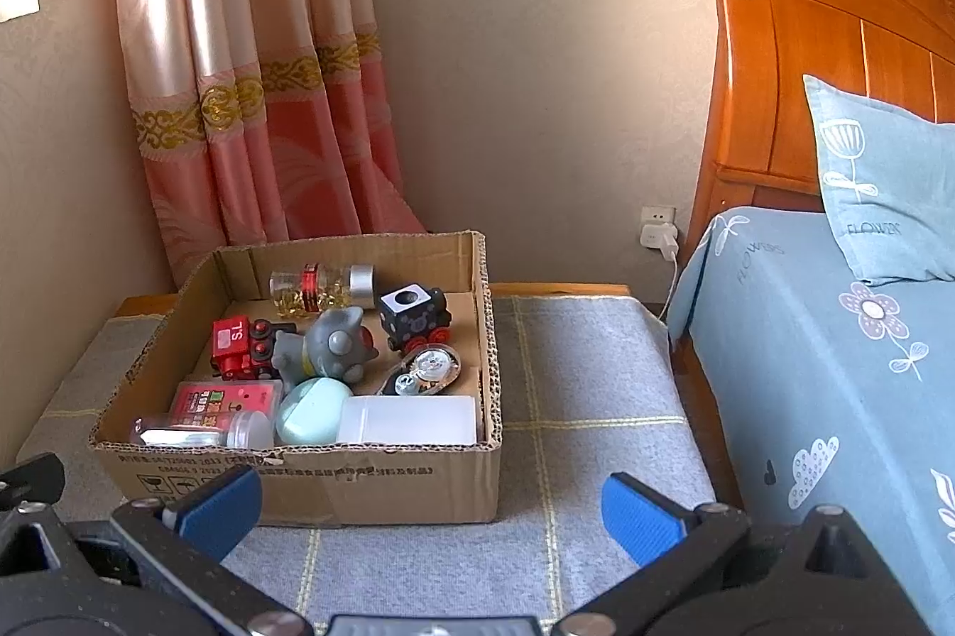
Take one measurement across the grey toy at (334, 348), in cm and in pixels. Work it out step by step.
Actual size ≈ 7.1 cm
Opposite edges: (278, 370), (370, 335)
Size in pixels = √((370 - 278)² + (370 - 335)²) = 98 px
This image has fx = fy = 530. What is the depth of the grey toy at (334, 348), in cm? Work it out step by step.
Depth = focal length × actual size / size in pixels = 530 × 7.1 / 98 = 38.4 cm
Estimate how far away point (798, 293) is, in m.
0.682
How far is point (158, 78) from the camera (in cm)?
46.4
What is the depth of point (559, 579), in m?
0.283
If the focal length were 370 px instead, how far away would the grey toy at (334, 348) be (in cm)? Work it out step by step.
Depth = focal length × actual size / size in pixels = 370 × 7.1 / 98 = 26.8 cm
